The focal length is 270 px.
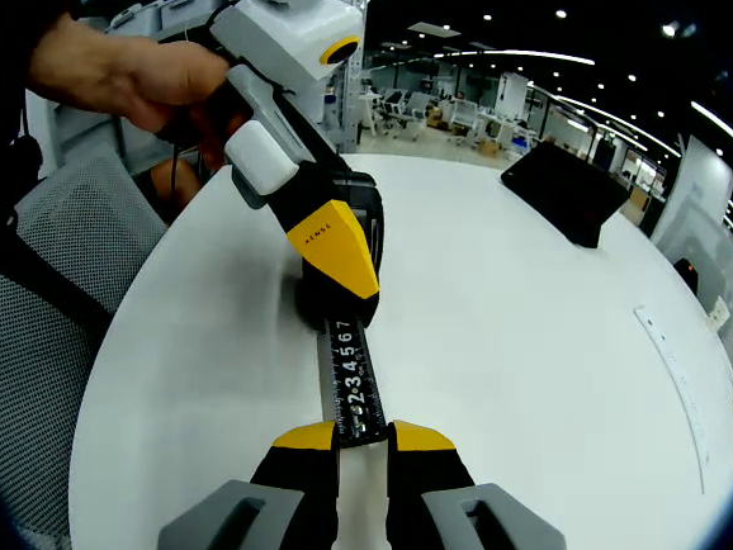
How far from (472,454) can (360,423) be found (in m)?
0.071

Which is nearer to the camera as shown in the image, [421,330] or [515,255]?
[421,330]

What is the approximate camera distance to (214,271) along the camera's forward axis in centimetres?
21.7

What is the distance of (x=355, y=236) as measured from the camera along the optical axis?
0.411 feet

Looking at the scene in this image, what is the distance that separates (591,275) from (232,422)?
0.414 meters

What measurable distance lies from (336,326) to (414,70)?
593.9 cm

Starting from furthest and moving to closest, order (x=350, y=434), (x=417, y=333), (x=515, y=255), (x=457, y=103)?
1. (x=457, y=103)
2. (x=515, y=255)
3. (x=417, y=333)
4. (x=350, y=434)

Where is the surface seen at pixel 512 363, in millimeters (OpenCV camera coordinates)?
(107, 63, 167)

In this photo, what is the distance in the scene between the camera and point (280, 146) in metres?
0.108

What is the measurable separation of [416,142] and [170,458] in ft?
13.120

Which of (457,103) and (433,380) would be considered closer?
(433,380)

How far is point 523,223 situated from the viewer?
0.340 meters

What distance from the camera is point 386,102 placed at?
3.818 meters

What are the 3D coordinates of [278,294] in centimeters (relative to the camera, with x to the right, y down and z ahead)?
(-6.9, 1.5, 20.2)

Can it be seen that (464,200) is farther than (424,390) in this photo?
Yes

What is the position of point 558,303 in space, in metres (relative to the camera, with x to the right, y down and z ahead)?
(0.193, 0.026, 0.219)

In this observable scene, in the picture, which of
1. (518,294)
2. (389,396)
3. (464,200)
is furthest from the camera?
(464,200)

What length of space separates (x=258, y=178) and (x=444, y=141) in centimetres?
437.2

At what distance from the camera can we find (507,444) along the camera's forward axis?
0.122 metres

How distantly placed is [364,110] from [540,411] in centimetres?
412.9

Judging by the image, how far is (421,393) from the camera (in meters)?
0.149

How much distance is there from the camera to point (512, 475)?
106 mm

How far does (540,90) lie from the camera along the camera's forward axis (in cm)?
357.4
